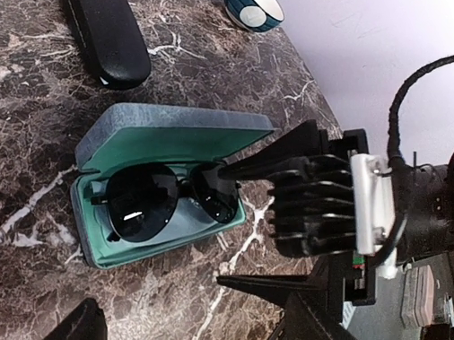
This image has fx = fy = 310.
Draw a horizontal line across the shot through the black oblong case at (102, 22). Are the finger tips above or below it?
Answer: below
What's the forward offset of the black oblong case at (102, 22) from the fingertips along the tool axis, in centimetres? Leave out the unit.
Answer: 21.0
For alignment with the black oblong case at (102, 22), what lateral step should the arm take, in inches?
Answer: 3.2 to the left
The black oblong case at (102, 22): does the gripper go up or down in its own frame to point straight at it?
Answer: up
